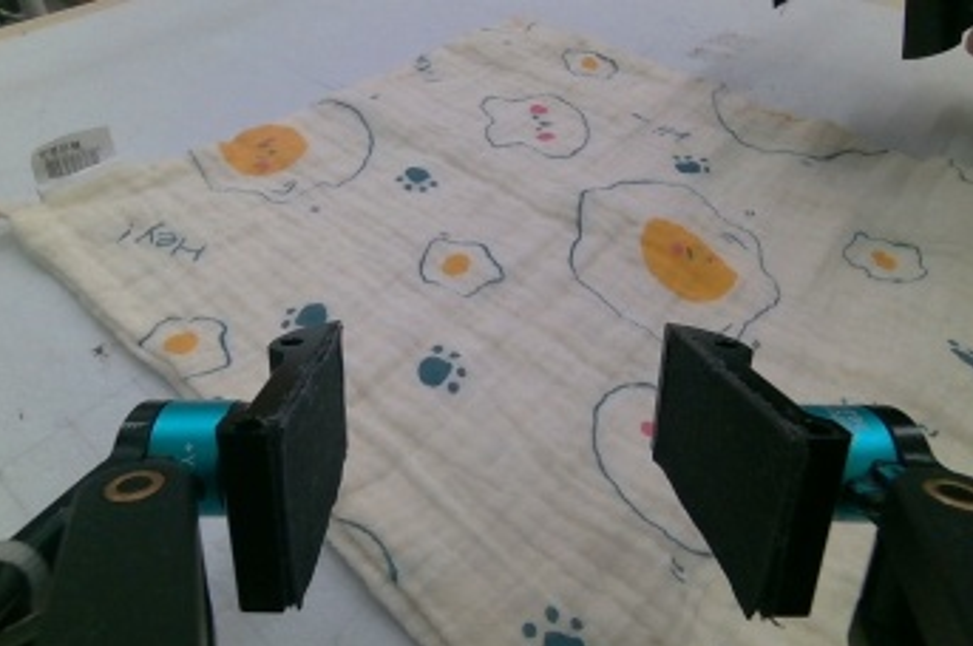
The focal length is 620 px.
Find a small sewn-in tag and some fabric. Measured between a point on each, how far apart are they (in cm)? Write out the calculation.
Small sewn-in tag: at (78, 151), depth ≈ 24.5 cm
Fabric: at (531, 199), depth ≈ 24.4 cm
Gap in the image plane ≈ 18.2 cm
Depth gap = 24.5 - 24.4 = 0.1 cm
Distance = √(gap in the image plane² + depth gap²) = √(18.2² + 0.1²) = 18.2 cm
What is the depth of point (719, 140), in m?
0.28
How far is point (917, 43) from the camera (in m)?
0.25
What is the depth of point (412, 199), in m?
0.24
